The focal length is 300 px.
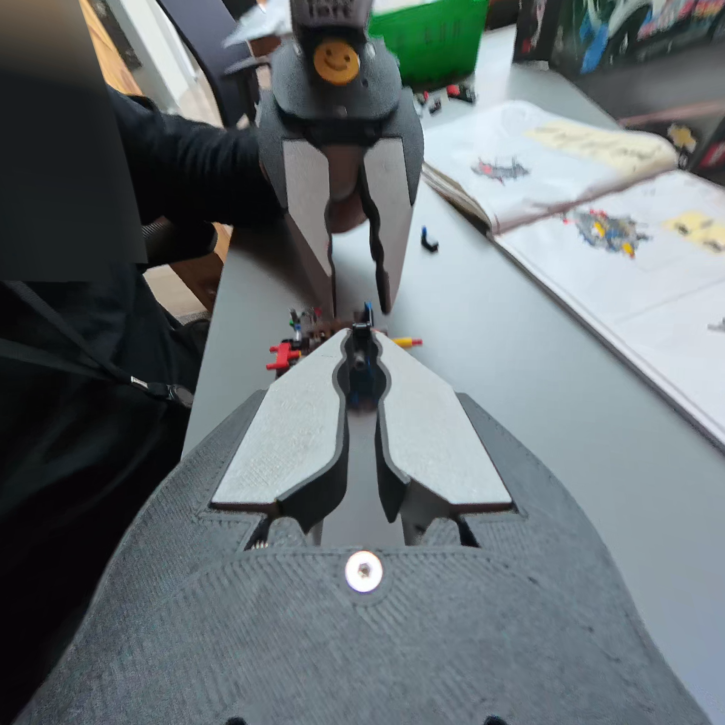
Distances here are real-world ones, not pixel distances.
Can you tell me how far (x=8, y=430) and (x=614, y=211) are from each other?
497 mm

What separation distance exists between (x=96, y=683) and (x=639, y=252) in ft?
1.156

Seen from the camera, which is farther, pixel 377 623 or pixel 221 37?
pixel 221 37

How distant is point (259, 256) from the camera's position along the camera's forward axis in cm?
34.1

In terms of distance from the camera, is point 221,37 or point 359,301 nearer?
point 359,301

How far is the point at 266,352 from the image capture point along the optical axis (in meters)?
0.261

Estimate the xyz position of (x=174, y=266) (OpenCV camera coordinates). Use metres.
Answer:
(-0.669, -0.342, 1.084)

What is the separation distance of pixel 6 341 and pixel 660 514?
397 mm

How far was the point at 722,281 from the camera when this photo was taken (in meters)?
0.217

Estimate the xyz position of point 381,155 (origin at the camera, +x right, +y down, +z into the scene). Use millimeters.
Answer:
(11, -121, 177)

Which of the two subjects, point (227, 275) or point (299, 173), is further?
point (227, 275)

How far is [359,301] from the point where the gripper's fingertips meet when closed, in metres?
0.130

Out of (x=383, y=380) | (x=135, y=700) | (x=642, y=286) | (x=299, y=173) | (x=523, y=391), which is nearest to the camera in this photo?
(x=135, y=700)

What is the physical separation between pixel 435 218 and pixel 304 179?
0.196 meters

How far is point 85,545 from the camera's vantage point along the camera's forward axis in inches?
9.35

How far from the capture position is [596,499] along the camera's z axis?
0.162 metres

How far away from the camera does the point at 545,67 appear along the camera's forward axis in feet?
1.634

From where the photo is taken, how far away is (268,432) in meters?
0.081

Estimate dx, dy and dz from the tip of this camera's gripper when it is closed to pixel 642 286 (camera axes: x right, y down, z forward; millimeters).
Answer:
(209, -43, 74)

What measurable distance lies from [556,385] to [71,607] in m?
0.415

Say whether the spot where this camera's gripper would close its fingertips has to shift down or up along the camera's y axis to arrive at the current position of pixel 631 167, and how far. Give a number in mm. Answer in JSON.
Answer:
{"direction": "up", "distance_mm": 169}

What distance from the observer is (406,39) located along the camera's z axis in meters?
0.499

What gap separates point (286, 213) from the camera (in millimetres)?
172

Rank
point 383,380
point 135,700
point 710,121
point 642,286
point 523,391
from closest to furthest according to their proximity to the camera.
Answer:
point 135,700 < point 383,380 < point 523,391 < point 642,286 < point 710,121

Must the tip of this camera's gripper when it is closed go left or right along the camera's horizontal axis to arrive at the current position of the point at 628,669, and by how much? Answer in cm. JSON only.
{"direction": "right", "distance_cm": 3.6}

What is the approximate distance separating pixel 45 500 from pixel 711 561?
0.384 metres

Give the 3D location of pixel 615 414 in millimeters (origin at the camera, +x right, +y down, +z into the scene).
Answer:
(153, 32, 184)
